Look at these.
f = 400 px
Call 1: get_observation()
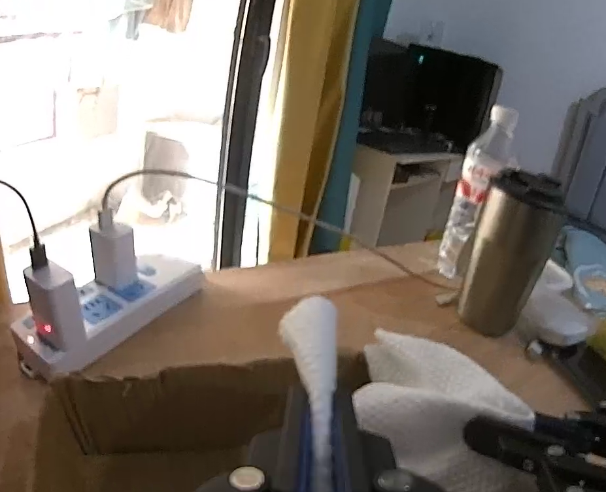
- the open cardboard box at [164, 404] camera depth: 21 cm
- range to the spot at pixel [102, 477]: 19 cm
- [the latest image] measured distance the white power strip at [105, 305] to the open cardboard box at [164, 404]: 14 cm
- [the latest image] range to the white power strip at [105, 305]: 31 cm
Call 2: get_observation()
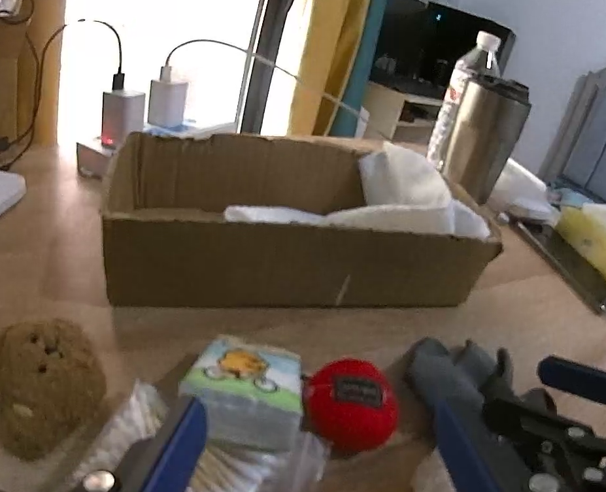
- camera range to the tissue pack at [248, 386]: 14 cm
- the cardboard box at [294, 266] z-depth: 23 cm
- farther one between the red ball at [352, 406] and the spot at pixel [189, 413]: the red ball at [352, 406]
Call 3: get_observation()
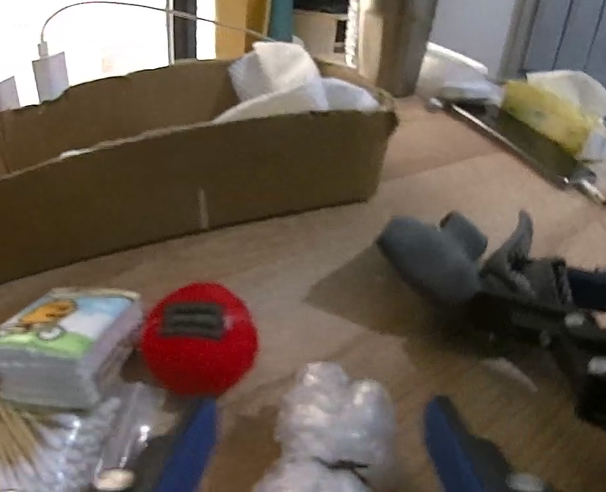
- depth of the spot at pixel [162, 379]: 13 cm
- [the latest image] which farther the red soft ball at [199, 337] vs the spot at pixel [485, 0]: the spot at pixel [485, 0]
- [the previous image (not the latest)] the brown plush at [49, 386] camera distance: 14 cm
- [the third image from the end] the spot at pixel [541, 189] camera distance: 32 cm
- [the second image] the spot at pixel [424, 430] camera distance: 19 cm
